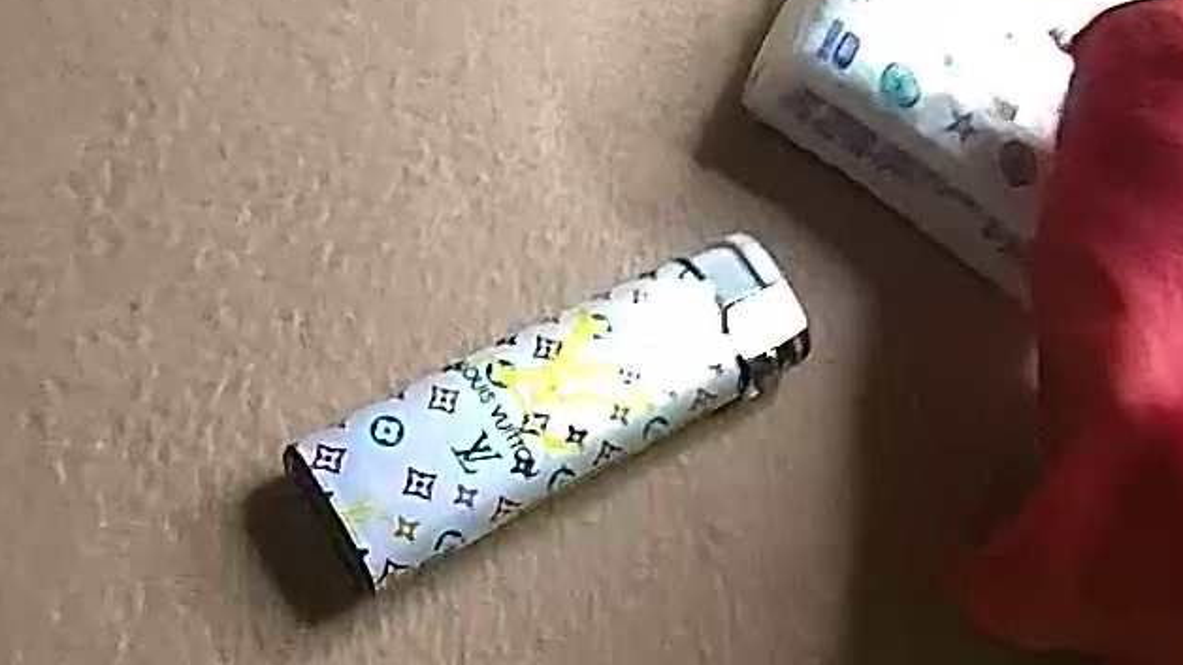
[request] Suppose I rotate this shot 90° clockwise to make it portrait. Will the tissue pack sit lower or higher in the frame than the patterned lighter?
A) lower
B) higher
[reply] A
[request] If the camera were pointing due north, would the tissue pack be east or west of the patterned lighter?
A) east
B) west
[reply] A
